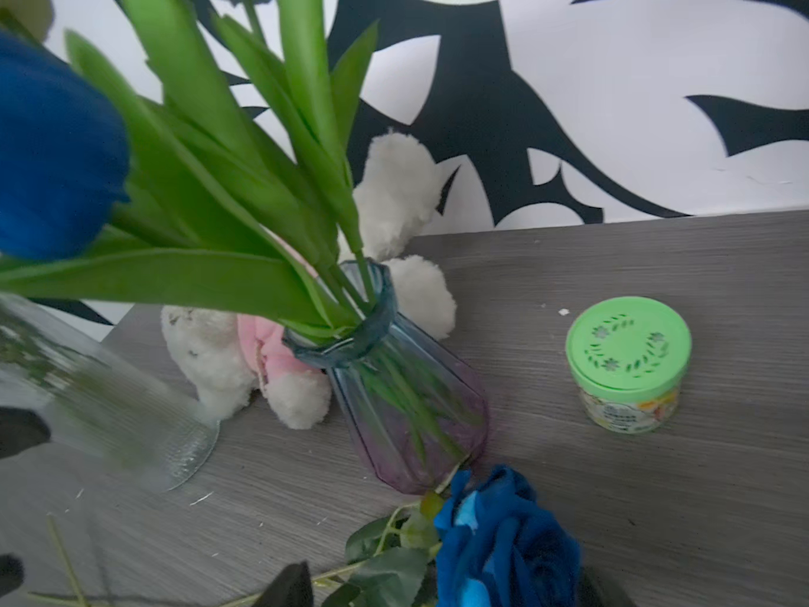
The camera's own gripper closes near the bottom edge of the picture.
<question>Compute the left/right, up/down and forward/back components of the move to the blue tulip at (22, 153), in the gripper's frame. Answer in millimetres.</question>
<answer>Shift 73 millimetres to the left, 87 millimetres up and 9 millimetres forward.</answer>
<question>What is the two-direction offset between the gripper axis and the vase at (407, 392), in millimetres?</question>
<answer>In the tool frame, pointing the fingers straight at the vase at (407, 392) calls for a shift of 30 millimetres to the left and 23 millimetres down.</answer>
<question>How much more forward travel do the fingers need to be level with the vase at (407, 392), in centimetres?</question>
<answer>11.9 centimetres forward.</answer>
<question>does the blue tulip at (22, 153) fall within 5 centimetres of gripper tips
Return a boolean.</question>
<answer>False</answer>
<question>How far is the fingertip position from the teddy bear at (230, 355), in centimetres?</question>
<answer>About 34.8 centimetres from the teddy bear at (230, 355).</answer>
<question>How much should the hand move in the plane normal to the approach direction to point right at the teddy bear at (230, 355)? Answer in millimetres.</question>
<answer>To center the teddy bear at (230, 355) on the tool axis, the gripper moves 214 millimetres to the left and 74 millimetres down.</answer>
